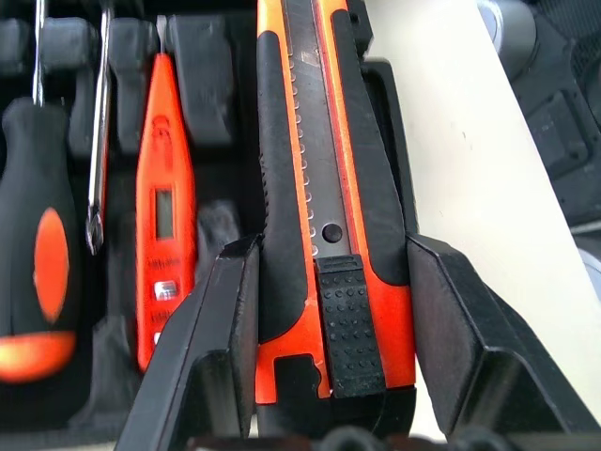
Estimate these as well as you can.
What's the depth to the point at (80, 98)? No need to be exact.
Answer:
12cm
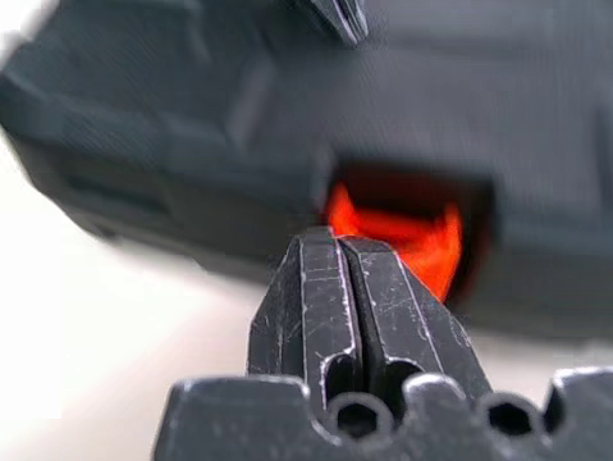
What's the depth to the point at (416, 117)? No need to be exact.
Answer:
12cm
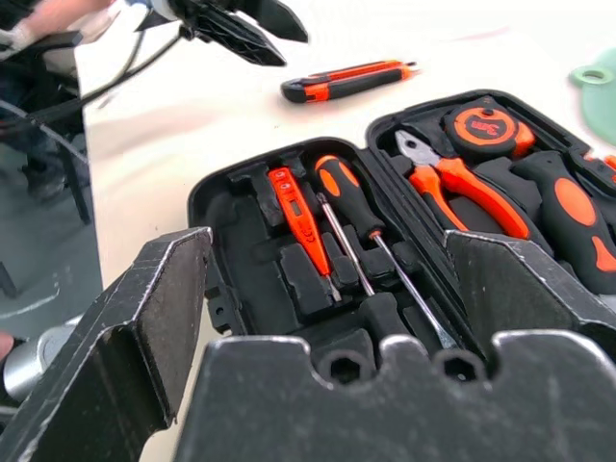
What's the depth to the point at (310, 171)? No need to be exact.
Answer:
31cm
